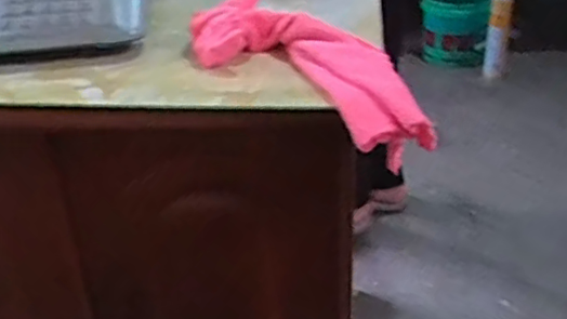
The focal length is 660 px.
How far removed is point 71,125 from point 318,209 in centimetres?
29.6

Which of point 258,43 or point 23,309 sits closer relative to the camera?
point 258,43

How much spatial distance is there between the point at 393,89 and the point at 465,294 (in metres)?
1.16

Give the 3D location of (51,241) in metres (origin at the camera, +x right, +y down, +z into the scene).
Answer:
(-0.297, 0.105, 0.839)

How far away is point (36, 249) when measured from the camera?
2.792 ft

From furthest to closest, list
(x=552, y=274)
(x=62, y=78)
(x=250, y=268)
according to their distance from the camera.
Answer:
1. (x=552, y=274)
2. (x=250, y=268)
3. (x=62, y=78)

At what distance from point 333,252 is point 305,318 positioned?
12.5 centimetres

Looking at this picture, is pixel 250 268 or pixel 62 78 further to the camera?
pixel 250 268

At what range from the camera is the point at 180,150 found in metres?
0.73

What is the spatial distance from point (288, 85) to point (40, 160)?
0.30 meters

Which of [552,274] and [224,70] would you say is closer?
[224,70]

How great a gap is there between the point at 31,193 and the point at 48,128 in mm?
122

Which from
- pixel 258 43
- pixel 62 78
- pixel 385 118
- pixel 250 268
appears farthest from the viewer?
pixel 250 268

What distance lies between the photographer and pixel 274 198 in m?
0.77

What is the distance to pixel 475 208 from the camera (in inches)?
89.72

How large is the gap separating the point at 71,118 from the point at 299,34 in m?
0.27

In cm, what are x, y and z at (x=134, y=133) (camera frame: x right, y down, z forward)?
(-16.2, -2.8, 71.2)

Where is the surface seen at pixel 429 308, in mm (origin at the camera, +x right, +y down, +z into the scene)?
(354, 363, 1601)

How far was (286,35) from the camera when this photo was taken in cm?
75.6

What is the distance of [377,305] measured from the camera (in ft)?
5.19

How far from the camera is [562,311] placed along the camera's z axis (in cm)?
158.3

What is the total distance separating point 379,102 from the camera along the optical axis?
23.86 inches

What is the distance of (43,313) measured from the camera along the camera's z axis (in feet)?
2.97
